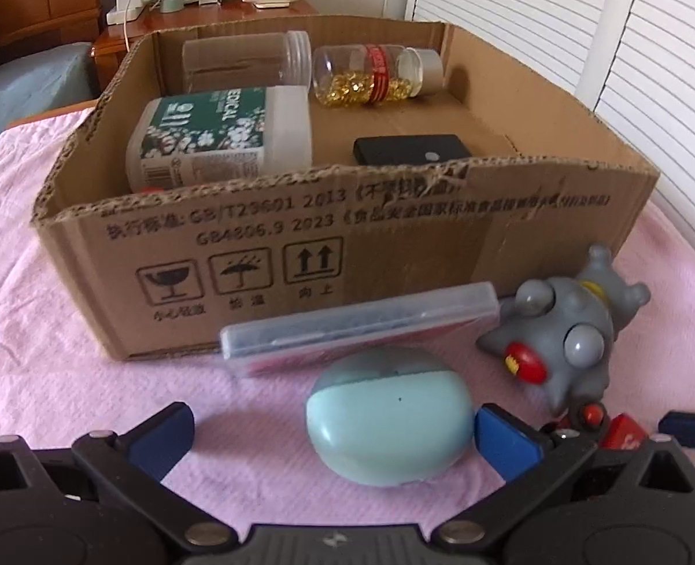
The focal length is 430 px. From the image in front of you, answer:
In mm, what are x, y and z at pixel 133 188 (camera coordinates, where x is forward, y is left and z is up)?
(171, 94, 42)

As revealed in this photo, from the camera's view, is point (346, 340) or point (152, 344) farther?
point (152, 344)

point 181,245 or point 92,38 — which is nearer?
point 181,245

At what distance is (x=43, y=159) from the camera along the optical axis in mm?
258

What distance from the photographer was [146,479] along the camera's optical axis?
0.072m

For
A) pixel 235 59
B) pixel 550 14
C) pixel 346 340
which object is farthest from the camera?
pixel 550 14

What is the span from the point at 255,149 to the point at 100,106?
0.083 metres

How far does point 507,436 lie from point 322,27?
0.318 metres

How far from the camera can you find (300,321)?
0.121 metres

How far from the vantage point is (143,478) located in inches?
2.87

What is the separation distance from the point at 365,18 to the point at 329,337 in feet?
0.969

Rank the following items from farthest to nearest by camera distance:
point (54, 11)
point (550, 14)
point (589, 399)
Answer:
point (54, 11), point (550, 14), point (589, 399)

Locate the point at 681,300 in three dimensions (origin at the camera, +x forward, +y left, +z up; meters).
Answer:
(0.220, -0.220, -0.008)

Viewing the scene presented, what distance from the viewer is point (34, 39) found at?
678mm

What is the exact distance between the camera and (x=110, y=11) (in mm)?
735

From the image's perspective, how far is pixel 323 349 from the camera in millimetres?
127

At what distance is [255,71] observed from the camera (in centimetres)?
28.3

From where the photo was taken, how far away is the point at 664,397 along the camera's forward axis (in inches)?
6.75

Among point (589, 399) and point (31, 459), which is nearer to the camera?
point (31, 459)

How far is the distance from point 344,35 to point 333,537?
0.348 meters

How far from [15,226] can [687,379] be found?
0.408 meters

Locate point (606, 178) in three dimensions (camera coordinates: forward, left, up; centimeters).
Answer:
(15.0, -10.6, 4.4)

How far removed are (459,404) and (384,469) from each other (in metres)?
0.033
